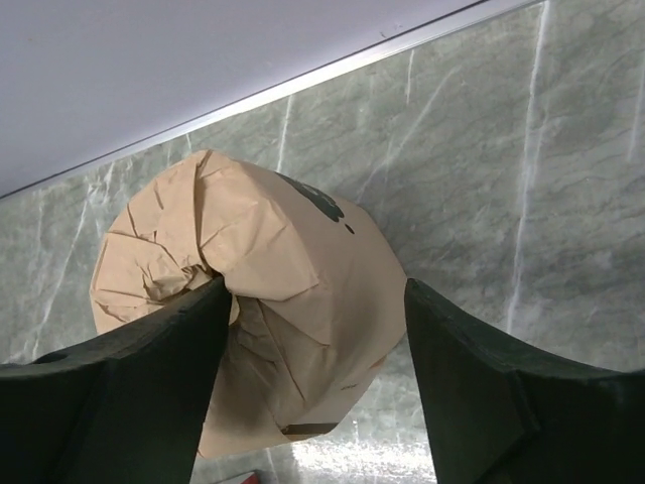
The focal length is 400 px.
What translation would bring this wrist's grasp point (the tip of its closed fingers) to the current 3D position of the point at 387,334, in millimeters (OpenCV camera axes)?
(30, 21, 18)

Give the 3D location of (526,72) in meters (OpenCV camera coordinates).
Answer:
(0.099, -0.085, 0.198)

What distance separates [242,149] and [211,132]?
33mm

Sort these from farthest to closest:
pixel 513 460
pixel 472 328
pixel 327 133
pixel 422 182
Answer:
pixel 327 133 > pixel 422 182 > pixel 472 328 > pixel 513 460

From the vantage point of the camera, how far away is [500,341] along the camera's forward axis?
86 millimetres

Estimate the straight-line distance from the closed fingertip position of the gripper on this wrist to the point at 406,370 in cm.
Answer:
9.8

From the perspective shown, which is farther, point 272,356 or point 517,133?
point 517,133

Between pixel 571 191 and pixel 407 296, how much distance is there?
0.110 metres

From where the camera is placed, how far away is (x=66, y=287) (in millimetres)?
352

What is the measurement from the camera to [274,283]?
12.1cm

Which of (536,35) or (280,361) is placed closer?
(280,361)

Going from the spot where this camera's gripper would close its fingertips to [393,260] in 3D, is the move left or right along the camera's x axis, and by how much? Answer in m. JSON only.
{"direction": "right", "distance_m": 0.039}

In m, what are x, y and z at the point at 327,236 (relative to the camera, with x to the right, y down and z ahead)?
(-0.001, -0.001, 0.138)

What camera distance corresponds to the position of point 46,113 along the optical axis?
261 millimetres

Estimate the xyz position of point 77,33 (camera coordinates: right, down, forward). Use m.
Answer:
(-0.122, -0.100, 0.189)

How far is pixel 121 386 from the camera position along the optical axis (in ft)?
0.237

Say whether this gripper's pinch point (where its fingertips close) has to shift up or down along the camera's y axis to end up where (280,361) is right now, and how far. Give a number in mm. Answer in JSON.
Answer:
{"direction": "down", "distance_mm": 19}

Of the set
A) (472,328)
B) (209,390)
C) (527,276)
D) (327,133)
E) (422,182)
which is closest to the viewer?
(472,328)

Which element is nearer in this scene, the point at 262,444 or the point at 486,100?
the point at 262,444

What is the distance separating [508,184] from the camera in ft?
0.654

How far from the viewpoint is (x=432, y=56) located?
0.219 metres

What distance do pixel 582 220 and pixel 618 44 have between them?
0.083 m

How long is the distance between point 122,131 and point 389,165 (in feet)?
0.702

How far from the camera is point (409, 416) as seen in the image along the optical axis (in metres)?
0.215

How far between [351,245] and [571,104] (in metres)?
0.133

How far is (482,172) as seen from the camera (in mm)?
205

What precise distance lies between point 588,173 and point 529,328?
7.8 cm
